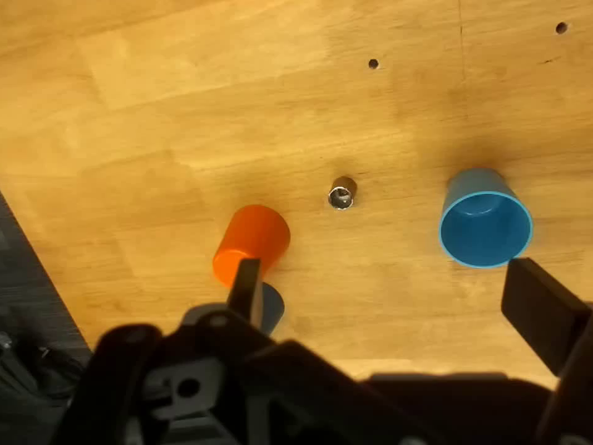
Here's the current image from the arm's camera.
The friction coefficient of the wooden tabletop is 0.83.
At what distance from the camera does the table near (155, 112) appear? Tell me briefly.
515 mm, roughly.
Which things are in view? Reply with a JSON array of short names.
["orange cup", "blue cup", "small metal cylinder", "wooden table", "black gripper"]
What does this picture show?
A black gripper is held over a wooden tabletop with an orange cup, a blue cup and a small shiny metal cylinder on it.
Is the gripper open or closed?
It is open.
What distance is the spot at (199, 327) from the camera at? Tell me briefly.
The camera is 112 mm from the spot at (199, 327).
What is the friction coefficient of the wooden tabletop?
The wooden tabletop's friction coefficient is 0.83.
